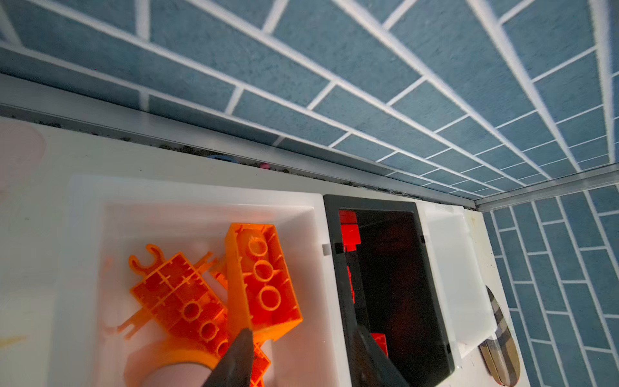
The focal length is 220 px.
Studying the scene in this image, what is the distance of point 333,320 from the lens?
0.128 metres

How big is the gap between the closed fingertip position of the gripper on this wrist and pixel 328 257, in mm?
48

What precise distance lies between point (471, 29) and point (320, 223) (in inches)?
6.10

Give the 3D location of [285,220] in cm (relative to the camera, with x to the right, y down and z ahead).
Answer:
(-1.2, 0.9, 15.0)

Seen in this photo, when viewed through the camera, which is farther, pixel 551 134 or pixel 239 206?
pixel 551 134

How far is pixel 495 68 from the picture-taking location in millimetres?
173

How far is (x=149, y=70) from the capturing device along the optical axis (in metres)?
0.152

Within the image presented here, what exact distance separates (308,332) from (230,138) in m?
0.184

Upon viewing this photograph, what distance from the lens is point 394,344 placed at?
0.720 feet

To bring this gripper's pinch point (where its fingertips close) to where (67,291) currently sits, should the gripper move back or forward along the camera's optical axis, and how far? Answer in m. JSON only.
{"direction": "back", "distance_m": 0.024}

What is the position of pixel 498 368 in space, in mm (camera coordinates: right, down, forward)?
(328, 251, 359)

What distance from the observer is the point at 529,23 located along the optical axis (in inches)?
5.57

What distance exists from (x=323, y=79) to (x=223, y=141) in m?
0.114

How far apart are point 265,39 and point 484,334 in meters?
0.363

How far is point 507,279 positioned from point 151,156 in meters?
0.790

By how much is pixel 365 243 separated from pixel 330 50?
0.596 ft

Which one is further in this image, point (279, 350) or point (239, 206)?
point (279, 350)

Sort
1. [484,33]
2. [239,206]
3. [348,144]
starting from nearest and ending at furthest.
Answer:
1. [239,206]
2. [484,33]
3. [348,144]

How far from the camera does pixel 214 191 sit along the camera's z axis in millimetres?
107

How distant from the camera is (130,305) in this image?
5.08 inches

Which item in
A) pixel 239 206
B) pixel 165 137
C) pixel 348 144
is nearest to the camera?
pixel 239 206

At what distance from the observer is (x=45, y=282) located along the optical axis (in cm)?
12.0

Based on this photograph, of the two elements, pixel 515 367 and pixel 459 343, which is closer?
pixel 459 343

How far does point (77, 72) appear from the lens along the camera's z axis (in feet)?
0.493

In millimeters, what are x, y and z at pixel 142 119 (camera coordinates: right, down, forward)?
(-137, -71, 185)

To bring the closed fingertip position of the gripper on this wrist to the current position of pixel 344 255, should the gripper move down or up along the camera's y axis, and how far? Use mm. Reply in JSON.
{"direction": "up", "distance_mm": 20}

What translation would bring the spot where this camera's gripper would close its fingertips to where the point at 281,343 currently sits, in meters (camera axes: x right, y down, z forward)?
(-0.016, 0.046, 0.069)
